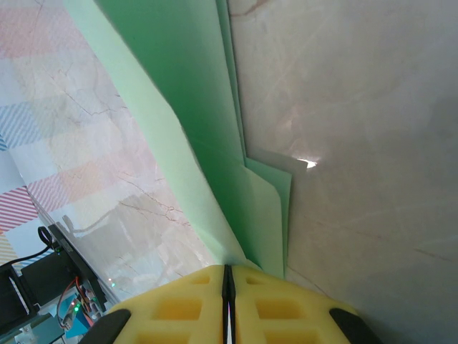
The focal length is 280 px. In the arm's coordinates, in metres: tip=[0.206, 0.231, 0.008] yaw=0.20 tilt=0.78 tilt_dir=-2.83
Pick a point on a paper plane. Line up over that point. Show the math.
Paper plane: pixel (194, 107)
Spot straight below the gripper: (236, 274)
Error right in the image ≈ -0.013 m
Error up in the image ≈ 0.055 m
Image right, in the arm's axes = (cos(yaw), sin(yaw)) = (cos(0.20), sin(0.20)) = (0.980, 0.199)
Image up, in the arm's axes = (-sin(yaw), cos(yaw)) = (-0.199, 0.980)
Move = error right × image right + error up × image up = -0.013 × (0.980, 0.199) + 0.055 × (-0.199, 0.980) = (-0.024, 0.051) m
Target = tip + move = (0.206, 0.231) + (-0.024, 0.051) = (0.182, 0.282) m
Length of the move = √((-0.024)² + 0.051²) = 0.056 m
Lined up before moving (within 0.02 m)? 0.056 ≥ 0.02, so no
